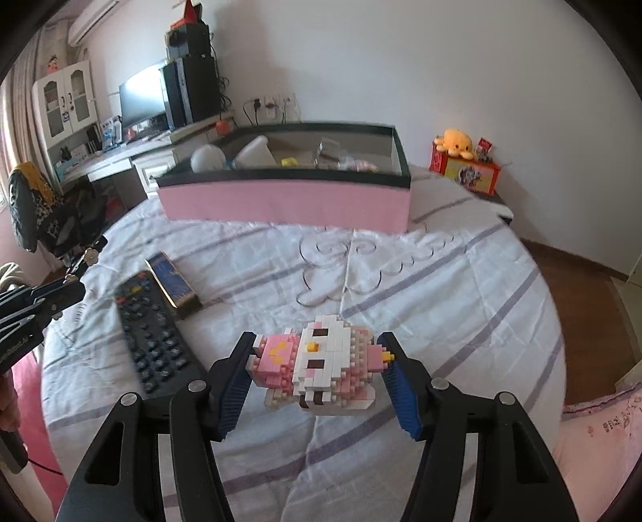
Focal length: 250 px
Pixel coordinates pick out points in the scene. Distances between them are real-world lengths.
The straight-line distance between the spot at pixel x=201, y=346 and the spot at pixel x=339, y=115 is one hundred twenty-six centimetres.
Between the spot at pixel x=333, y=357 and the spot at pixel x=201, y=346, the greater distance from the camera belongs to the spot at pixel x=201, y=346.
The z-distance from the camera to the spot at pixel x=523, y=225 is one hundred sixteen centimetres.
